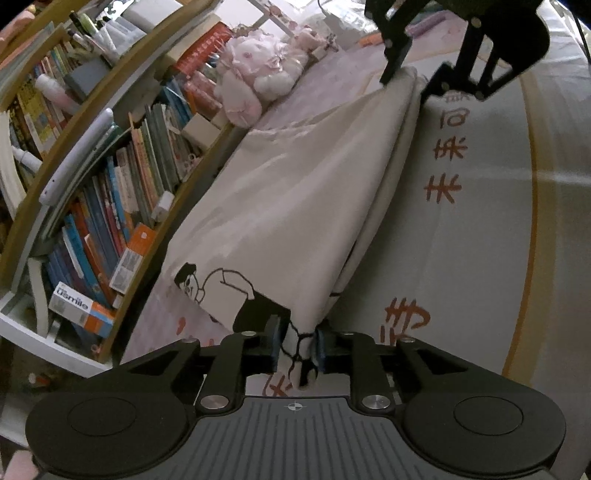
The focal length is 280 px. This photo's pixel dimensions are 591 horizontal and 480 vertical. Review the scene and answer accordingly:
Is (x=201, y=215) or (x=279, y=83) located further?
(x=279, y=83)

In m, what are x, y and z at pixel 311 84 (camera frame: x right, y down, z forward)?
(0.028, -0.308, 0.434)

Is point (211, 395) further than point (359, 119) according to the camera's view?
No

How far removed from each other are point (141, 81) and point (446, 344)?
30.75 inches

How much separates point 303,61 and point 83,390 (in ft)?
2.028

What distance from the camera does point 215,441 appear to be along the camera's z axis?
0.045 metres

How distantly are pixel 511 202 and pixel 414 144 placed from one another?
0.095 m

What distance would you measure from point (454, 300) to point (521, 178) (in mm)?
83

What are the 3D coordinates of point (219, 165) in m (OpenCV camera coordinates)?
(-0.162, -0.187, 0.549)

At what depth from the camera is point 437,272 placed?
5.19 inches

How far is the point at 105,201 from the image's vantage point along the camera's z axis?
463 millimetres

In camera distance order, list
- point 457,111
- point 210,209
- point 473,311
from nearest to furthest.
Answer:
1. point 473,311
2. point 457,111
3. point 210,209

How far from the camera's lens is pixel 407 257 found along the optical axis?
15.0cm

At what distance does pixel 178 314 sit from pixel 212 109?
0.457m

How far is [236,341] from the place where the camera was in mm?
92

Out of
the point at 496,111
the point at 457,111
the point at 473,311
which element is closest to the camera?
the point at 473,311

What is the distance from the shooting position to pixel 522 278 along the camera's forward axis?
0.096 m

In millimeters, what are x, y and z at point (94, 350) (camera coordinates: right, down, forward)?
(-428, 205, 442)

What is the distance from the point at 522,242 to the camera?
4.02 inches

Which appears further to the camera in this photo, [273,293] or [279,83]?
[279,83]

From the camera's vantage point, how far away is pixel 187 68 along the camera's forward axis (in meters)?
0.508

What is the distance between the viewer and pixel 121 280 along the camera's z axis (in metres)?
0.464

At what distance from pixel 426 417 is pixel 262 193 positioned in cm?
26.3
